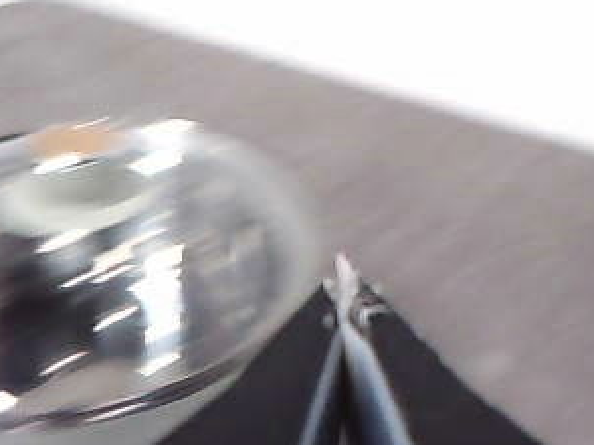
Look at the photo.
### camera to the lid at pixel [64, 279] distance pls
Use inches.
About 20.9 inches.

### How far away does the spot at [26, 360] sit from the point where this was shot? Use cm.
Looks like 52.6 centimetres.

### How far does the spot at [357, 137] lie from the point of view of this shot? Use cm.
It's 83.5 centimetres away.

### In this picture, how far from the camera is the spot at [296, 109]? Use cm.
Approximately 88.2 centimetres.

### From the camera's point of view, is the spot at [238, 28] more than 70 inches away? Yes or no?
No

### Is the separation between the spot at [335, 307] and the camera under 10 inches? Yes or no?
Yes

